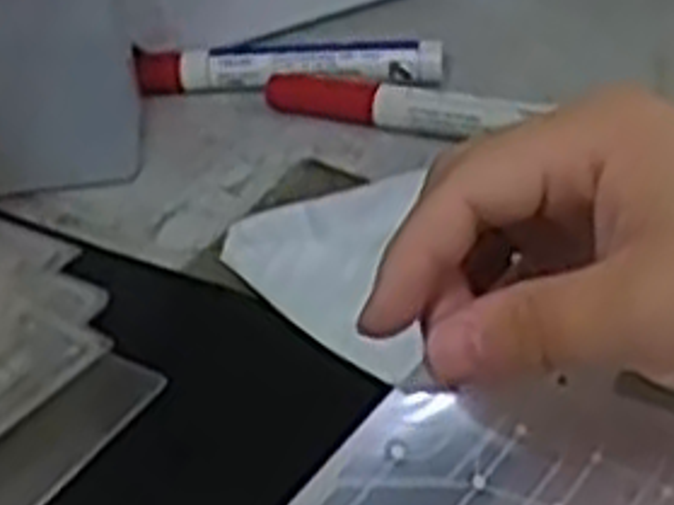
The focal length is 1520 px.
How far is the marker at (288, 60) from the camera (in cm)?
56.8
